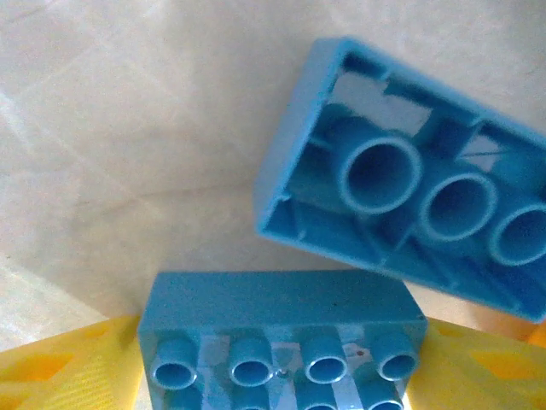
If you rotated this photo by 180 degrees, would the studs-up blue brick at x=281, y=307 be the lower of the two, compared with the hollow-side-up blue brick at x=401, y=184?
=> no
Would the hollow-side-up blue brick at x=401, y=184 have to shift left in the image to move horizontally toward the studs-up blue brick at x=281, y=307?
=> yes
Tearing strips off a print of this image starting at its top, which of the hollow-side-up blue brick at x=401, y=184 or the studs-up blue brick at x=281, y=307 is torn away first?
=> the hollow-side-up blue brick
